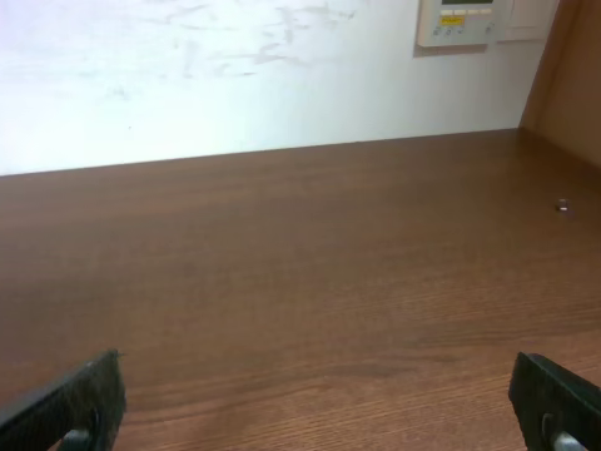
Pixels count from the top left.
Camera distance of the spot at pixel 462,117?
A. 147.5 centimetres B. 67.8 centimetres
B
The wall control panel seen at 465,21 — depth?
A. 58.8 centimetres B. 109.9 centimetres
A
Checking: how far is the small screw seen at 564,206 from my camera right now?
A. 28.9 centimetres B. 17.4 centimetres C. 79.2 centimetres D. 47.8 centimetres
D
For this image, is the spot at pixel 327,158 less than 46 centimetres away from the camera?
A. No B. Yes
A
